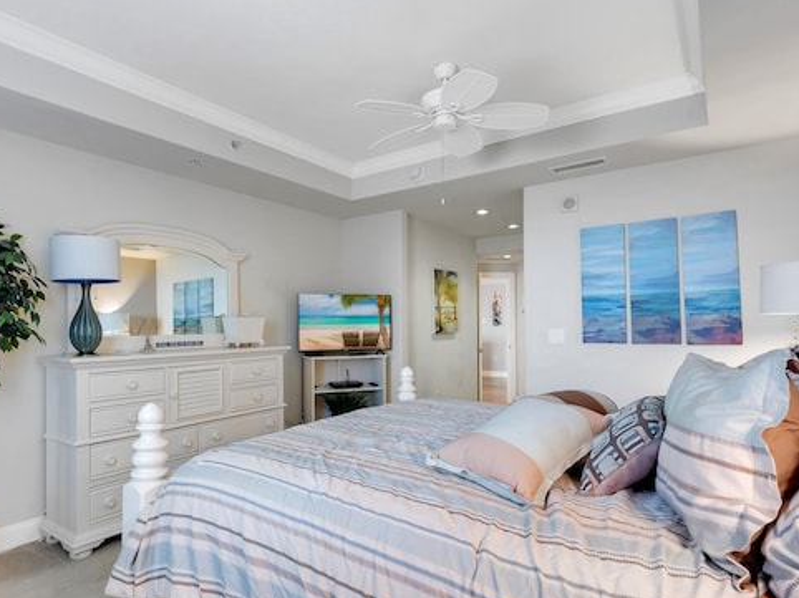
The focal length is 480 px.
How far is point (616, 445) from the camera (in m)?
1.363
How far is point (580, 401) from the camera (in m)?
2.023
